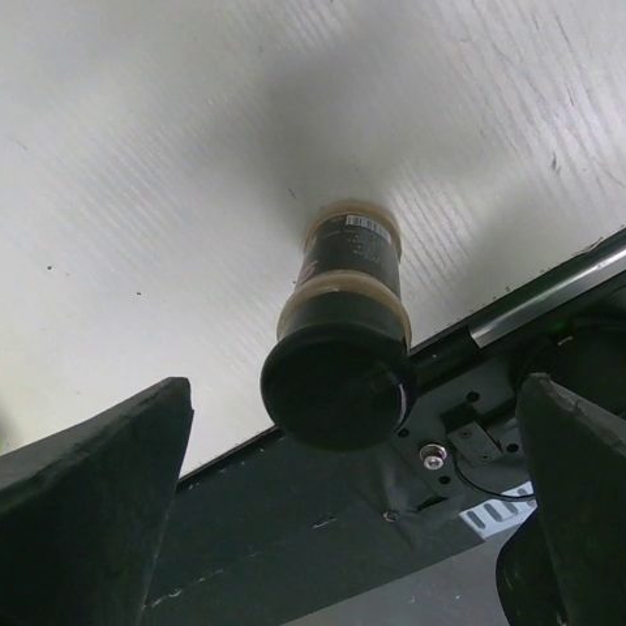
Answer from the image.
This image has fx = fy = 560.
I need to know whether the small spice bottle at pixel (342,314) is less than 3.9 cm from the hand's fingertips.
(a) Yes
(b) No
a
